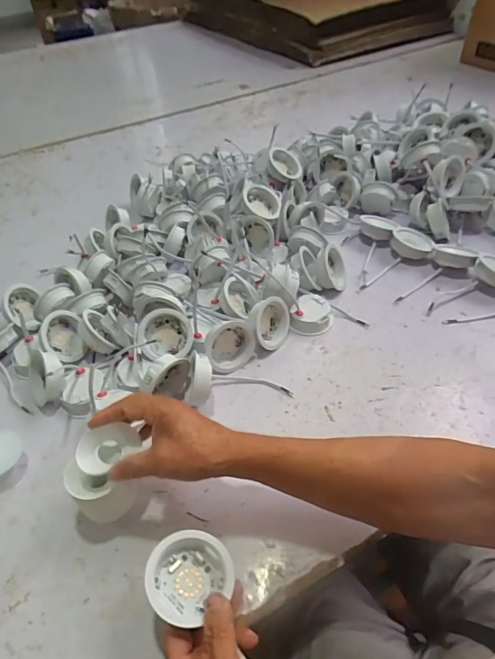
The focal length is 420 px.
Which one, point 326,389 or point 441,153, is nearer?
point 326,389

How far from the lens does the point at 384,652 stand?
433 millimetres

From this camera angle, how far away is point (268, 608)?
374 mm

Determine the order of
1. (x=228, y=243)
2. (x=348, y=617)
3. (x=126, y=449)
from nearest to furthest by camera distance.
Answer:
1. (x=126, y=449)
2. (x=348, y=617)
3. (x=228, y=243)

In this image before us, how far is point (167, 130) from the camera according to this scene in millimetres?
1149

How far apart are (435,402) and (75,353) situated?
481 millimetres

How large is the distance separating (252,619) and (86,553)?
17.3cm

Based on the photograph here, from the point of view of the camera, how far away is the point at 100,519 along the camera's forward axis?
41.8cm

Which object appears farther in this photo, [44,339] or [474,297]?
[474,297]

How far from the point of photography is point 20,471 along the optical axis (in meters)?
0.473

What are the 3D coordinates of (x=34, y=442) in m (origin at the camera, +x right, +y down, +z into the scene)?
(-0.259, 0.138, 0.498)

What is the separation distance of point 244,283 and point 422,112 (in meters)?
0.699

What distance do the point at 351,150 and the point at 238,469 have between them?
2.499 ft

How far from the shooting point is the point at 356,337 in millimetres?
599

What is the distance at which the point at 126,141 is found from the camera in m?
1.117

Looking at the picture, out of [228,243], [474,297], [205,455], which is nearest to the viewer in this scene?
[205,455]

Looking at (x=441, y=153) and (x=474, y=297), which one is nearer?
(x=474, y=297)

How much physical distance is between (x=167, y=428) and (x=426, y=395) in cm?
33.2

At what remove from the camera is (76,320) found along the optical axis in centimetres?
59.3

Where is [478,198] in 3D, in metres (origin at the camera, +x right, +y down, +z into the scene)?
(0.384, -0.217, 0.731)

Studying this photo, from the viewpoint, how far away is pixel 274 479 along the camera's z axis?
370 mm

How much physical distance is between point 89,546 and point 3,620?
0.300ft

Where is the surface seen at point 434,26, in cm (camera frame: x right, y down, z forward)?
(67.6, -109.7, 160.6)
